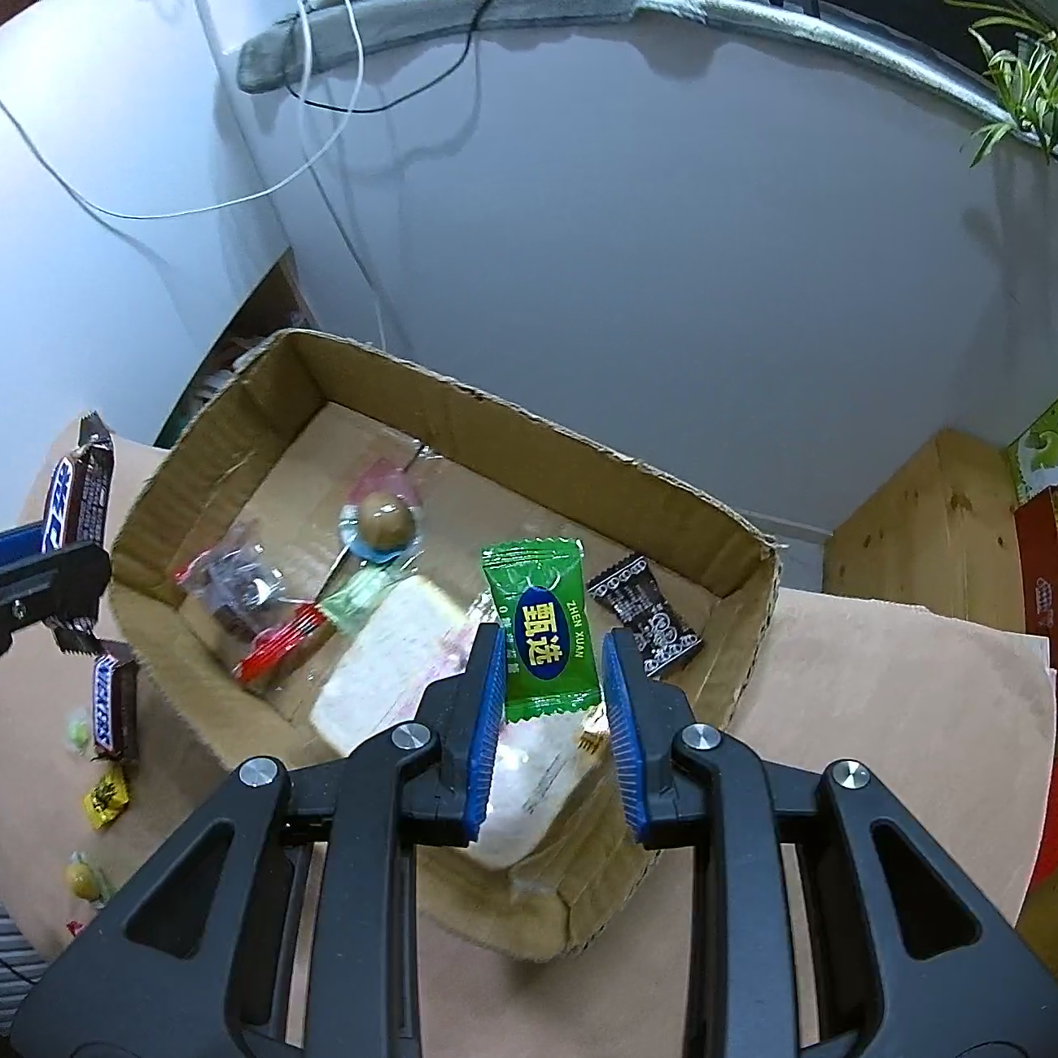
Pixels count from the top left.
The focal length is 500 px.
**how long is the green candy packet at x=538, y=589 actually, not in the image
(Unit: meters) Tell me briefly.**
0.043m end to end.

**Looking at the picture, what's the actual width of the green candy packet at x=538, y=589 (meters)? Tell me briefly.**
Best guess: 0.019m.

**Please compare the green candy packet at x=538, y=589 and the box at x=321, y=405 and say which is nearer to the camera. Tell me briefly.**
The green candy packet, it seems.

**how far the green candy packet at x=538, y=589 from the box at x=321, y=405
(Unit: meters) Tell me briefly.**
About 0.213m, straight-line.

